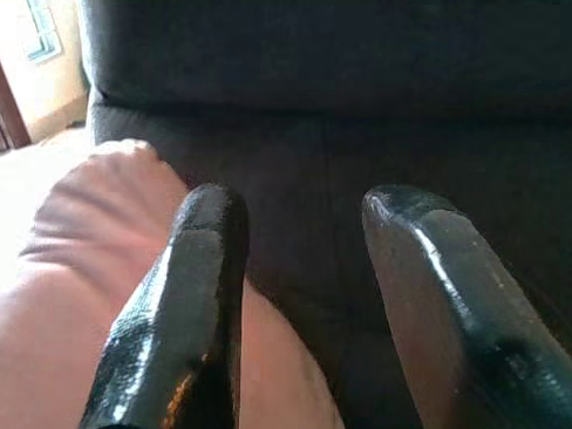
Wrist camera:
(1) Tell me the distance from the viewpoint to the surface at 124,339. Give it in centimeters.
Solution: ~5.9 cm.
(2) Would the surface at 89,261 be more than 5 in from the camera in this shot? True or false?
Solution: True.
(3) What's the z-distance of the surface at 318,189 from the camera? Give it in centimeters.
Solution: ~40.7 cm.
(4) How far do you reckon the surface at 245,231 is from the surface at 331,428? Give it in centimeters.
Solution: ~30.6 cm.
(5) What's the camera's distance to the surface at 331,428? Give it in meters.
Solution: ~0.352 m.
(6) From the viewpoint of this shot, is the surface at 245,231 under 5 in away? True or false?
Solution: True.
